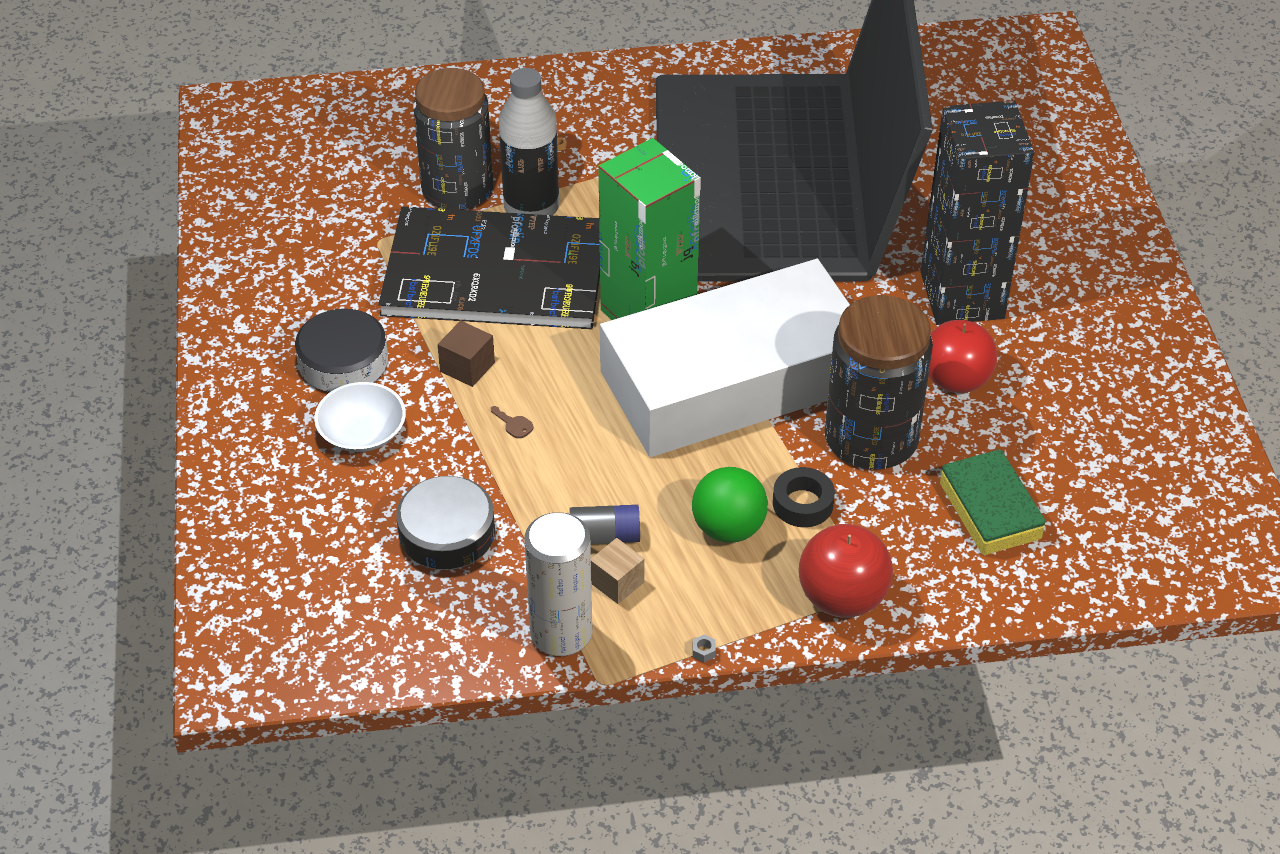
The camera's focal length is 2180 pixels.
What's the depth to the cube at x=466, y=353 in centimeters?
203 centimeters, roughly.
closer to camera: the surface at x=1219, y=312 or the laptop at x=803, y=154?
Should be the laptop at x=803, y=154.
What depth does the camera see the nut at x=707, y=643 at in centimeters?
That's 184 centimeters.
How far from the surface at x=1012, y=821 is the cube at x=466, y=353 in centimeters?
That's roughly 99 centimeters.
